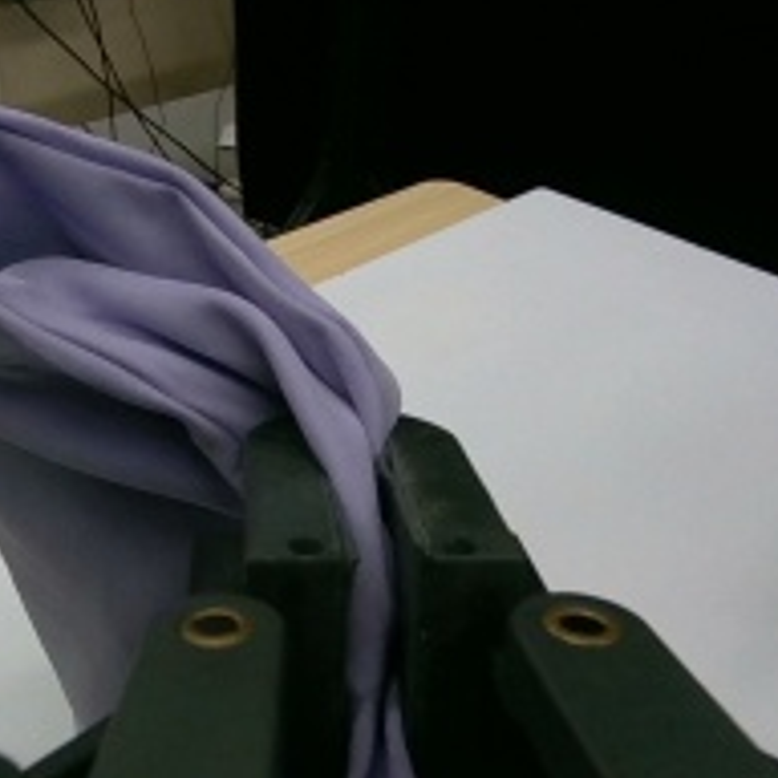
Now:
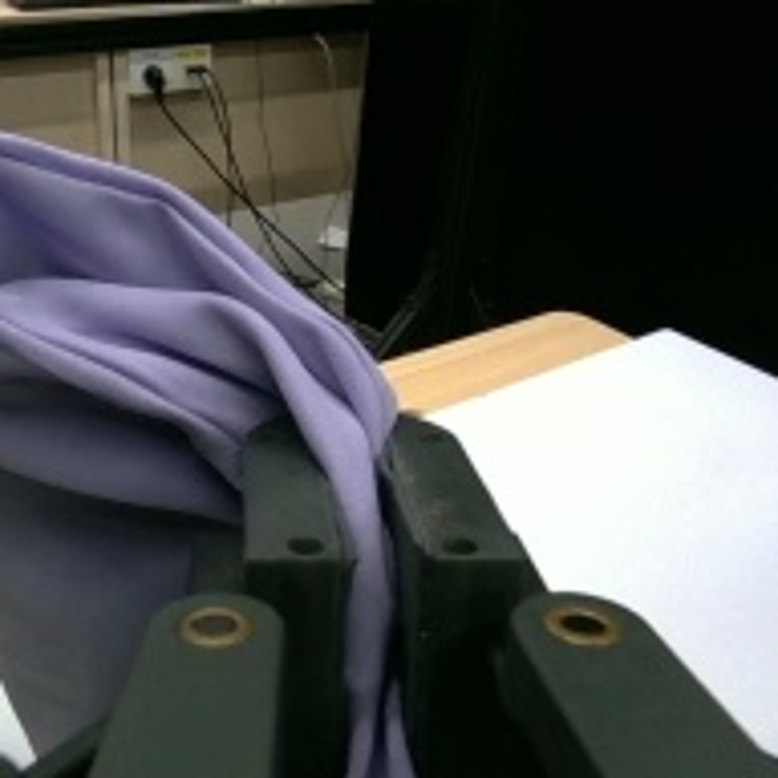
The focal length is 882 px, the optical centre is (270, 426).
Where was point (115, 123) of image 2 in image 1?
out of view
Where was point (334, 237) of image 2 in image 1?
[225, 135]
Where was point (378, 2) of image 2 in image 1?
out of view
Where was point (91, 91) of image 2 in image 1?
out of view
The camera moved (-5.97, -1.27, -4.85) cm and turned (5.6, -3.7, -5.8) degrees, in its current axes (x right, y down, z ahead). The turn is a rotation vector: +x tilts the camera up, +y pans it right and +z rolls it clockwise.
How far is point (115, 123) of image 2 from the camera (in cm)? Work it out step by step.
Match in image 1: out of view, so can't triangulate
Depth ≈ 164.3 cm
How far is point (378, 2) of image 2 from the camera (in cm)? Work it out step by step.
Match in image 1: out of view, so can't triangulate
Depth ≈ 132.5 cm
